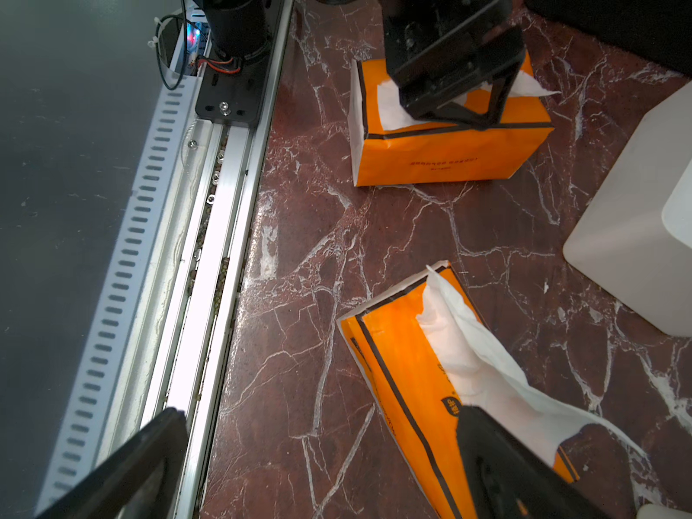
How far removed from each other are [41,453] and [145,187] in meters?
0.248

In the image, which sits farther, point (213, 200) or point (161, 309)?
point (213, 200)

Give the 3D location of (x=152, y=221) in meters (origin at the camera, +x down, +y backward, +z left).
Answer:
(-0.038, -0.288, 0.204)

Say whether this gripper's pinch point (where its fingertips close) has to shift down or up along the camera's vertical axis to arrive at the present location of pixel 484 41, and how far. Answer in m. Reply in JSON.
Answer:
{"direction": "up", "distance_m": 0.166}

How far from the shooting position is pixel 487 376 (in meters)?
0.192

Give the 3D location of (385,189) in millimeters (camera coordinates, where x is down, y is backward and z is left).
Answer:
(-70, -316, -40)

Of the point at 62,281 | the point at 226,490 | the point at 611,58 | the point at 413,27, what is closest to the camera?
the point at 413,27

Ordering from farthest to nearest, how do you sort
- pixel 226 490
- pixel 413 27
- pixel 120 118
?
pixel 120 118 > pixel 226 490 > pixel 413 27

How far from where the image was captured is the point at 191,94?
0.321m

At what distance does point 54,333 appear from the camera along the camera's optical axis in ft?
0.845

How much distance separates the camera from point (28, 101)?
0.301 metres

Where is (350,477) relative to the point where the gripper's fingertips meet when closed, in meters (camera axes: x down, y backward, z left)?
(0.127, -0.162, -0.012)

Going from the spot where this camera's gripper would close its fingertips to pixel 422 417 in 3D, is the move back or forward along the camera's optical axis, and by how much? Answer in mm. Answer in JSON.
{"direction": "forward", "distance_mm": 105}

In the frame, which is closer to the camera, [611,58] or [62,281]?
[62,281]

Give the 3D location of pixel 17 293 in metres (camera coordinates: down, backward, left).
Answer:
(0.031, -0.261, 0.328)

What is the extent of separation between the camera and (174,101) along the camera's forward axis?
318 mm

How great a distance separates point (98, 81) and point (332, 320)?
0.375 m

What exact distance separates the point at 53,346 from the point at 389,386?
12.37 inches

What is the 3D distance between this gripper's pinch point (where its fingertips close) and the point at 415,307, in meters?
0.131

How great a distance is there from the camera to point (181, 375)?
0.859 feet

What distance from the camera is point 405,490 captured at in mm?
259

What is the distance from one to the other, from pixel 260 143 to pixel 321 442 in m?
0.287

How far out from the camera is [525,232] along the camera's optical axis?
1.040 ft

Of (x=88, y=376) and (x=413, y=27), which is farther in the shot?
(x=88, y=376)

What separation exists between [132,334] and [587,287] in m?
0.445

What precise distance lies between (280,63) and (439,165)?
22.1 cm

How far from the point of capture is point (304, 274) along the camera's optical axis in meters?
0.291
